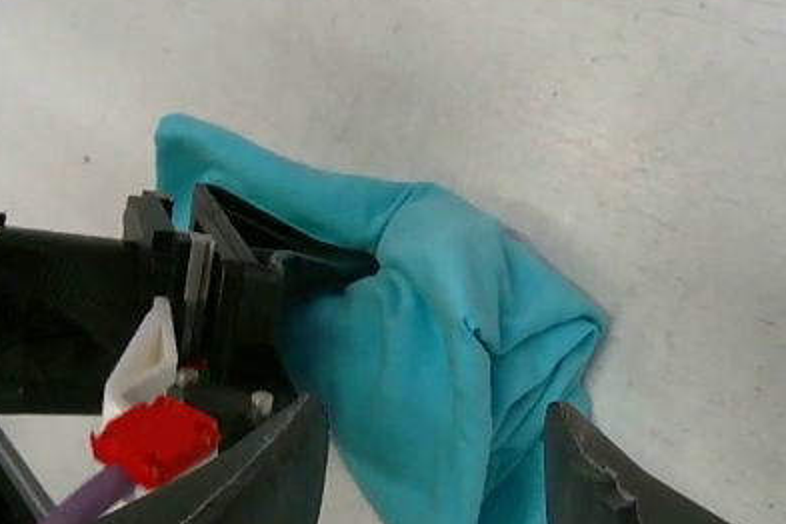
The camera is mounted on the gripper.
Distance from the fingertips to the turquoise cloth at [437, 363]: five inches.
